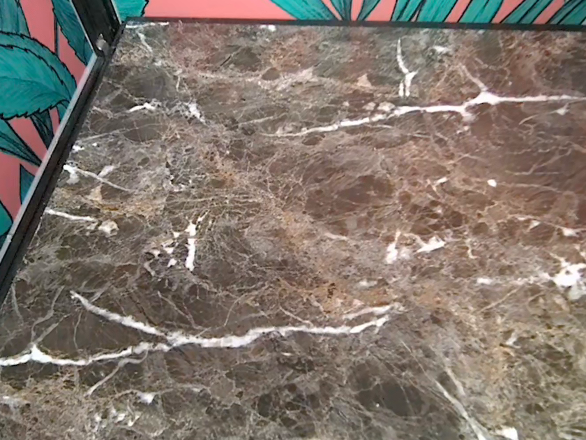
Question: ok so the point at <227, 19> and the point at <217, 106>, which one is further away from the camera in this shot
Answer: The point at <227, 19>

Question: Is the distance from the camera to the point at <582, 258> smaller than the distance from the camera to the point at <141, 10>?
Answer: Yes

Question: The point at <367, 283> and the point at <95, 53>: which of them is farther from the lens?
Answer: The point at <95, 53>

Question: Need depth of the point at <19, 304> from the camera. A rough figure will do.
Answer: About 33 centimetres

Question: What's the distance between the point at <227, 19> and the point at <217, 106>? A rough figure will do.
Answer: About 14 centimetres

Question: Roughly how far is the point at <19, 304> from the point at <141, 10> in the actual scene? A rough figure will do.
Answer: About 35 centimetres

